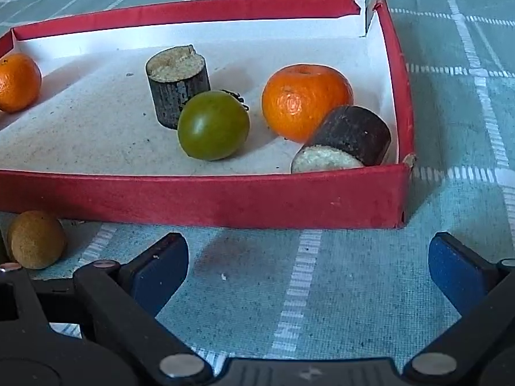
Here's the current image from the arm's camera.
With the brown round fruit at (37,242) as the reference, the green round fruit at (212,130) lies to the right in the picture.
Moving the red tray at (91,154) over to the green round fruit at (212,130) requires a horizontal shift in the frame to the right.
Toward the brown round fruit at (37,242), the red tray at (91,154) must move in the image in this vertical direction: down.
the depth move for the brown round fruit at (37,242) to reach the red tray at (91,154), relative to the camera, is farther
